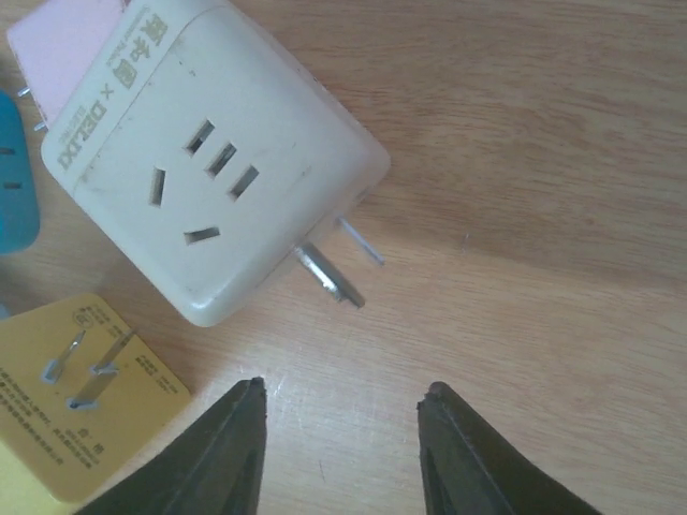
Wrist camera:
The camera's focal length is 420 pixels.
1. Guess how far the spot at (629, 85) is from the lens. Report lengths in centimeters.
11.4 cm
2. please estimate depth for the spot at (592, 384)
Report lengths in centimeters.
13.0 cm
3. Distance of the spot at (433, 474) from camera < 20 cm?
yes
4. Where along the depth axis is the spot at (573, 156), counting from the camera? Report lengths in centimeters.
12.0 cm
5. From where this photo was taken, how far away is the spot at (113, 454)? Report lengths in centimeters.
12.6 cm
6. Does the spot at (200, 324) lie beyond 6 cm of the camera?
yes
